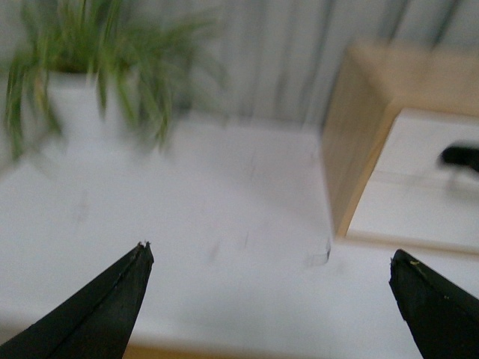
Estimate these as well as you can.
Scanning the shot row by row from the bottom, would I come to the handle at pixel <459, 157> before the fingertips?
Nope
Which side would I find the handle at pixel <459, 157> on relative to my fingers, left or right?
Right
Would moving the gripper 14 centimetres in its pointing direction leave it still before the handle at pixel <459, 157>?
Yep
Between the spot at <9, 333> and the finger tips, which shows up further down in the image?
The spot at <9, 333>
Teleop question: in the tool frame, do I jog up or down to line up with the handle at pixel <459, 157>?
Down
